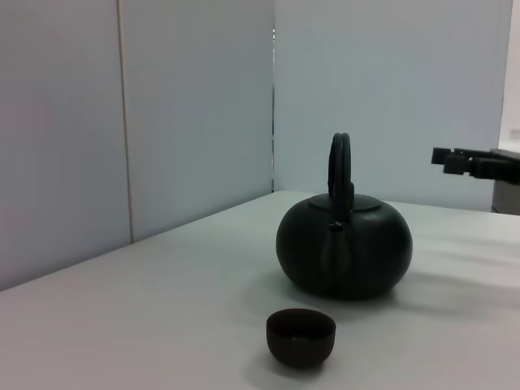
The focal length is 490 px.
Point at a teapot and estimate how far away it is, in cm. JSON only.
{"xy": [344, 243], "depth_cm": 40.6}
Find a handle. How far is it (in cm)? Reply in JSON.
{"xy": [340, 184], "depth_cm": 44.5}
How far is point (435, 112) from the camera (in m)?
0.84
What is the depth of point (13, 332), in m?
0.42
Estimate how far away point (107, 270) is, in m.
0.56
